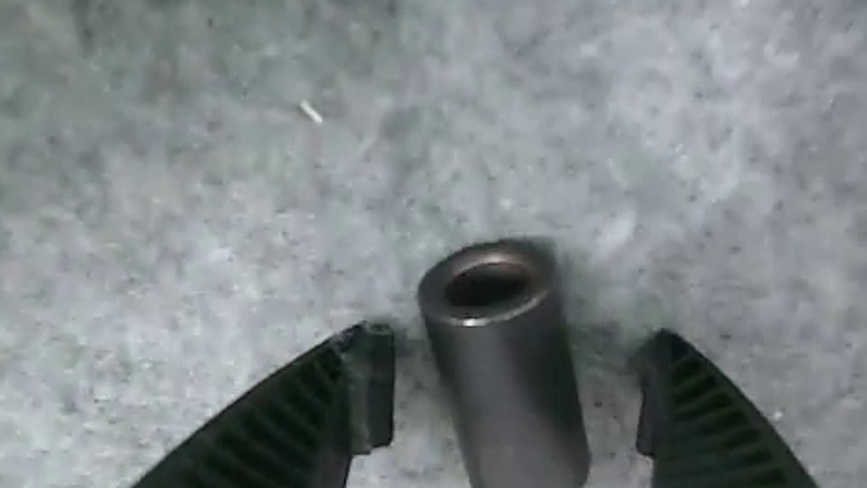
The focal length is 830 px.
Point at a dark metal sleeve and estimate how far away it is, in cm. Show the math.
Pixel: (505, 396)
Edge pixels: (443, 391), (573, 365)
Apparent span = √((573 − 443)² + (391 − 365)²) = 133 px
Real span ≈ 1.8 cm
Depth = focal length × real span ÷ apparent span = 830 × 1.8 ÷ 133 = 11.2 cm
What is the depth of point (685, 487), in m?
0.09
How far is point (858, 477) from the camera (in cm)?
12.8
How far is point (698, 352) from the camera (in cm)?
11.3
